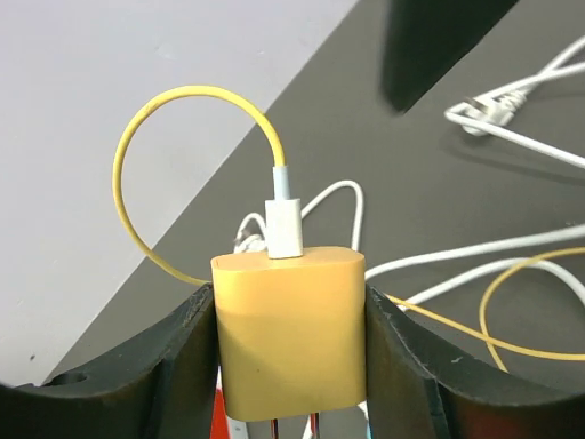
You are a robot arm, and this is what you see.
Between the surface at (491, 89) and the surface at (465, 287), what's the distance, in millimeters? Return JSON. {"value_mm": 220}
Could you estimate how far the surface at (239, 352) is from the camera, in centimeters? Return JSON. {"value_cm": 11.5}
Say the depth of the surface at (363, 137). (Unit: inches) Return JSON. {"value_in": 20.7}
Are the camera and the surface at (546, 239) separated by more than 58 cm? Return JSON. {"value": false}
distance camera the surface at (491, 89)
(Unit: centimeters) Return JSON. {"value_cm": 45.5}
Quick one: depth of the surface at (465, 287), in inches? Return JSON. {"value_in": 14.0}
